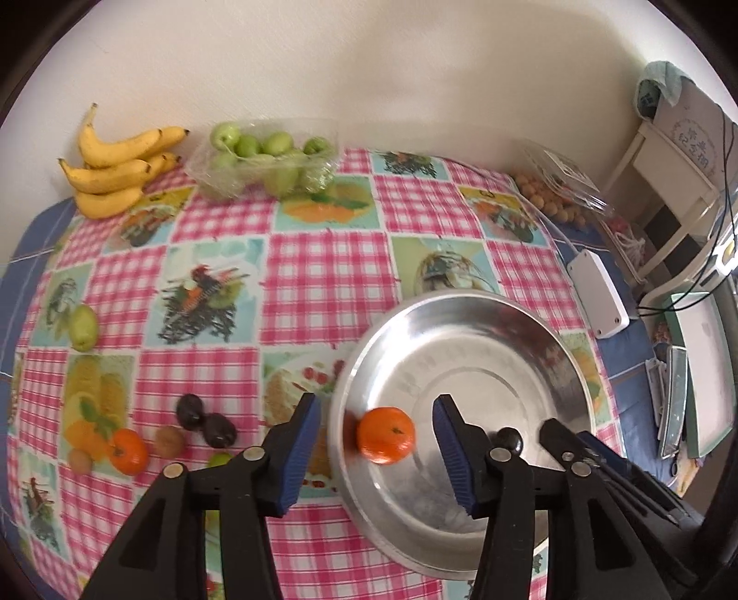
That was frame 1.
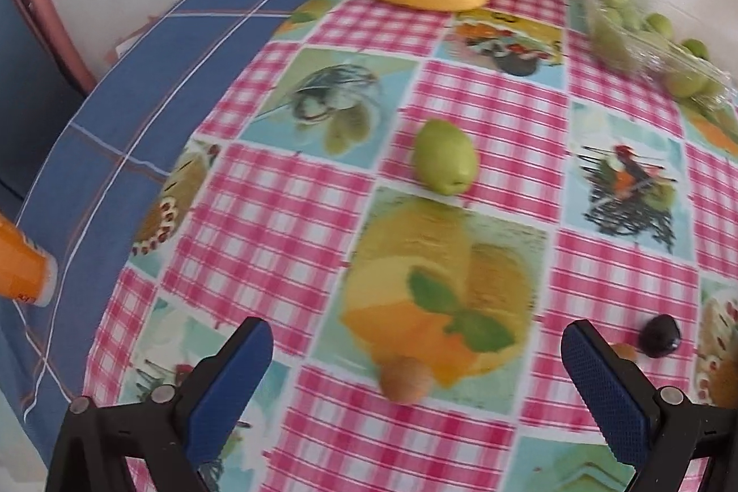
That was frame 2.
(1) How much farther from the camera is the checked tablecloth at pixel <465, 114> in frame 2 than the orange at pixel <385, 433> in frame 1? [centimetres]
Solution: 8.3
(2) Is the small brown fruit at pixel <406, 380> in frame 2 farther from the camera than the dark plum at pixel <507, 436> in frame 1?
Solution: No
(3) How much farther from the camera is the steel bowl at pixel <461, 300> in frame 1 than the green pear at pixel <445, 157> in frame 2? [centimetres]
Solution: 3.7
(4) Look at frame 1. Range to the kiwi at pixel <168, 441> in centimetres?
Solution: 15.3
